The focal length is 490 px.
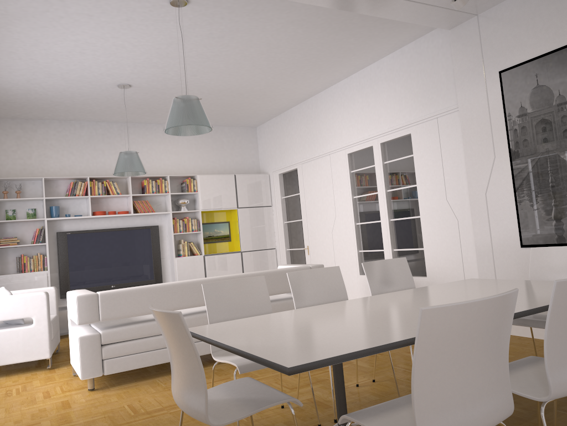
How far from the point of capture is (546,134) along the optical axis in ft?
14.9

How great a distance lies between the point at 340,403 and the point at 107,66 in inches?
203

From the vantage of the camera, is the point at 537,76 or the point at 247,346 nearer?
the point at 247,346

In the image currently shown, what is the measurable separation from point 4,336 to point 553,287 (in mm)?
5271

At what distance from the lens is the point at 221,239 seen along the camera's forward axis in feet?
30.8

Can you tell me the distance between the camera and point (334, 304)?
3216mm

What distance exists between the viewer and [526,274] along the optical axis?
480 cm

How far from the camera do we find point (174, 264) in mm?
8607

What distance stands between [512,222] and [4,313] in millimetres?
5335

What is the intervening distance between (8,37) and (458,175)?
510 cm

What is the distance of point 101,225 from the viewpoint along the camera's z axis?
8348mm

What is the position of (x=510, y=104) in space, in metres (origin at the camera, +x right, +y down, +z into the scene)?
(2.25, -0.97, 4.86)

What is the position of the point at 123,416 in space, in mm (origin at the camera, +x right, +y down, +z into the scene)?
(-1169, 1555, 3580)

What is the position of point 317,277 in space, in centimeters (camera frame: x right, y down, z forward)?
(26, 57, 376)

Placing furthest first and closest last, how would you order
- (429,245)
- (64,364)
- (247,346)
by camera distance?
(429,245) > (64,364) > (247,346)

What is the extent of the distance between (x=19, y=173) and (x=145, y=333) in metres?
4.80

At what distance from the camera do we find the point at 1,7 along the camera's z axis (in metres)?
4.47

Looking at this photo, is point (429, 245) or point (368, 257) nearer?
point (429, 245)

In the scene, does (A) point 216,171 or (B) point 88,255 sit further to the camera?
(A) point 216,171

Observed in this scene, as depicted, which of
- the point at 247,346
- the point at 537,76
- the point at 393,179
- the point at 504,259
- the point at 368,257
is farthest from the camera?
the point at 368,257

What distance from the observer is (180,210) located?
887cm

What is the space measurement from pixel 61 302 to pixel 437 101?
6.45 metres

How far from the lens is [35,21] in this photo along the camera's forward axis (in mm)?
4787
